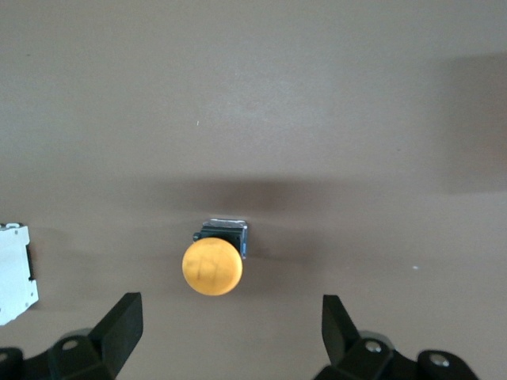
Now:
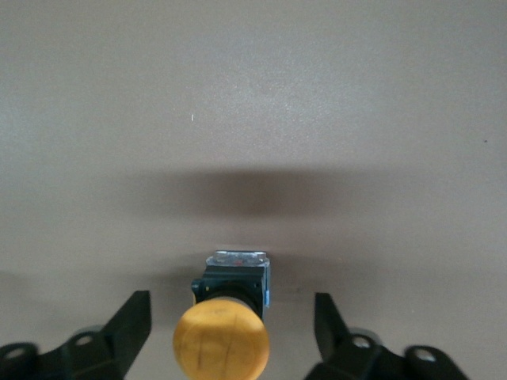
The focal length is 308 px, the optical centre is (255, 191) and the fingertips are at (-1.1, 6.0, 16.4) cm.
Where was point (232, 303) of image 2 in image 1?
[221, 240]
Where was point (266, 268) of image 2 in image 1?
[244, 230]
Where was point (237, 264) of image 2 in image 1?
[224, 226]
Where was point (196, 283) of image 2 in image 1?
[196, 235]
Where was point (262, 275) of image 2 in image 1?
[241, 232]
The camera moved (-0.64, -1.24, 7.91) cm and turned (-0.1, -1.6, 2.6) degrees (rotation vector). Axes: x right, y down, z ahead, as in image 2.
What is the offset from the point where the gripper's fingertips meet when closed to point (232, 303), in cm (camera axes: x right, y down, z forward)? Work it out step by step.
In image 1: (221, 240)
Lens distortion: small
Corrected for the turn = (221, 240) rotated by (0.1, 1.6, -2.6) degrees = (232, 241)
Parallax in y = 241 - 303 = -62 px
Pixels from centre = 241 - 191 = 50 px
Depth = (focal length * move down - pixels from centre * move ahead) / parallax = (308 * (-1.24) - 50 * 7.91) / (-62) = (-381.92 - 395.5) / (-62) = -777.42 / (-62) = 12.5 cm
Right of the camera = (x - centre x) * depth / focal length = (232 - 255) * 12.5 / 308 = -0.9 cm
Down from the camera = (y - centre y) * depth / focal length = (303 - 191) * 12.5 / 308 = 4.5 cm
Offset = (right, down, depth) - fingertips = (-0.9, 4.5, 12.5) - (-1.1, 6.0, 16.4) = (0.2, -1.5, -3.9) cm
Between the fingers? no
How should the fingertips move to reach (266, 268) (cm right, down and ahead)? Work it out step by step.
In image 1: (244, 230)
Lens distortion: small
Corrected for the turn = (244, 230) rotated by (0.1, 1.6, -2.6) degrees = (254, 230)
Parallax in y = 230 - 268 = -38 px
Pixels from centre = 230 - 191 = 39 px
Depth = (focal length * move down - pixels from centre * move ahead) / parallax = (308 * (-1.24) - 39 * 7.91) / (-38) = (-381.92 - 308.49) / (-38) = -690.41 / (-38) = 18.2 cm
Right of the camera = (x - centre x) * depth / focal length = (266 - 255) * 18.2 / 308 = 0.6 cm
Down from the camera = (y - centre y) * depth / focal length = (268 - 191) * 18.2 / 308 = 4.5 cm
Offset = (right, down, depth) - fingertips = (0.6, 4.5, 18.2) - (-1.1, 6.0, 16.4) = (1.7, -1.5, 1.8) cm
Between the fingers? no
